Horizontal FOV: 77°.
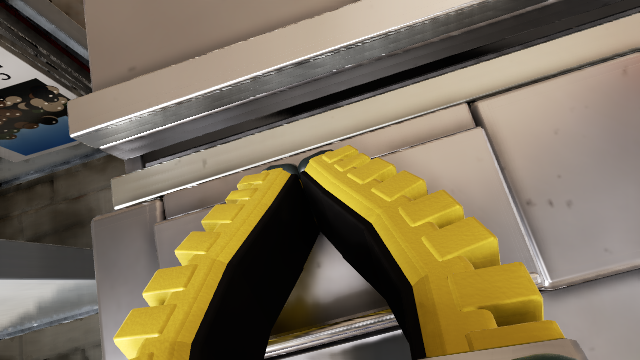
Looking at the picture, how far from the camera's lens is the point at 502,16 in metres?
0.18

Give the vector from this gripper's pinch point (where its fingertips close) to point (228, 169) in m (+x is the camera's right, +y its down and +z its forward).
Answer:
(-0.041, -0.011, 0.056)

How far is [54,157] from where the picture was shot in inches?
30.71

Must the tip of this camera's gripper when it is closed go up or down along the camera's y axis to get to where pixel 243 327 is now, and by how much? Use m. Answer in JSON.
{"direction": "down", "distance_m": 0.030}

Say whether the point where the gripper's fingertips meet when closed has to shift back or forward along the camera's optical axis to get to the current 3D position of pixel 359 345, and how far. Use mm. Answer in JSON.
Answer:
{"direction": "forward", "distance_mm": 26}

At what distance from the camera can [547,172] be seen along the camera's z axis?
0.506ft

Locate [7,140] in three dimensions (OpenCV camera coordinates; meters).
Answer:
(-0.467, -0.059, 0.599)

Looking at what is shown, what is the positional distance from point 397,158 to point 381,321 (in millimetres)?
59

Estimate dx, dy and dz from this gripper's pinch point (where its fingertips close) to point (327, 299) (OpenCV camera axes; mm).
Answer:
(6, 36, 1)

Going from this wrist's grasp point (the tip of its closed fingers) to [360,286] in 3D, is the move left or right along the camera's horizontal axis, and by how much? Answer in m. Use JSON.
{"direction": "right", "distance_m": 0.018}

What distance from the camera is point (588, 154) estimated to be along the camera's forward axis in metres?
0.15

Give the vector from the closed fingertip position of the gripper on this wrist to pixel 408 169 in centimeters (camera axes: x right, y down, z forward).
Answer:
(3.6, -1.0, 0.7)

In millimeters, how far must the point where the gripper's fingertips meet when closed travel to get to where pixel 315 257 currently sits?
23

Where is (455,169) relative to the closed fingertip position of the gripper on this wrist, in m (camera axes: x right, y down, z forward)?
(0.053, -0.010, 0.004)

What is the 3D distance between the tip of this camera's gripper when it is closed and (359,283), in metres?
0.04

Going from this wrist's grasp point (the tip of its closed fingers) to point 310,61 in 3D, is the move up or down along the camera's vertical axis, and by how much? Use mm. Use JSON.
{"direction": "up", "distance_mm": 58}

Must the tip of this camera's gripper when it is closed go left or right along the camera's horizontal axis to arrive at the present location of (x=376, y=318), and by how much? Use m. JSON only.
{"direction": "right", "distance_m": 0.020}

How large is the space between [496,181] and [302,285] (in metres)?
0.08

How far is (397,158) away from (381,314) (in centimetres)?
5.8

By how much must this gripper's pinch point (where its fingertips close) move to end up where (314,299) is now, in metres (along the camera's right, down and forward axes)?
(0.002, 0.037, 0.002)
